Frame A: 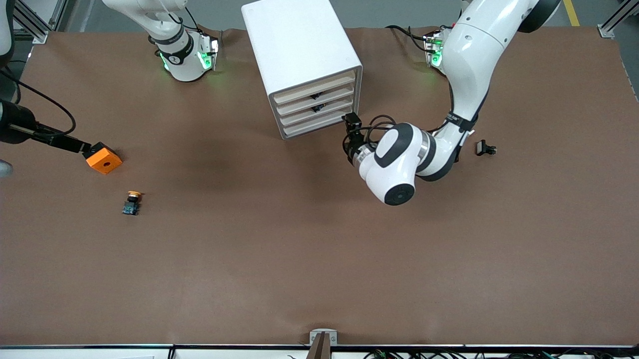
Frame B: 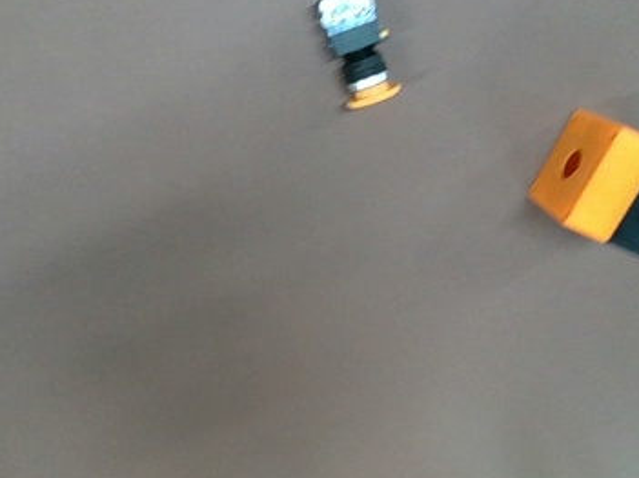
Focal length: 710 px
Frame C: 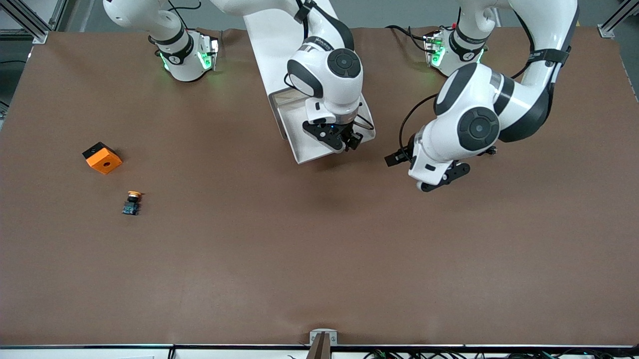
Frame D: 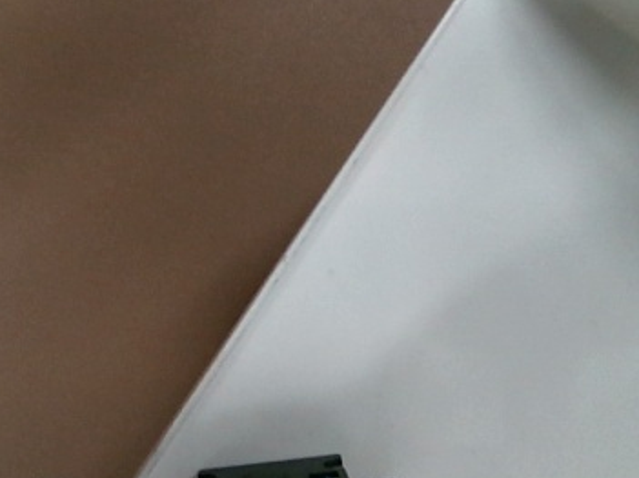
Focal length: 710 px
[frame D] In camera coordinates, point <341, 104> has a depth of 298 millimetres.
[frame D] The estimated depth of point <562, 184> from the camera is 200 millimetres.
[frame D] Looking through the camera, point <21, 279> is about 294 millimetres away.
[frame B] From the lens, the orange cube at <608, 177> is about 467 millimetres away.
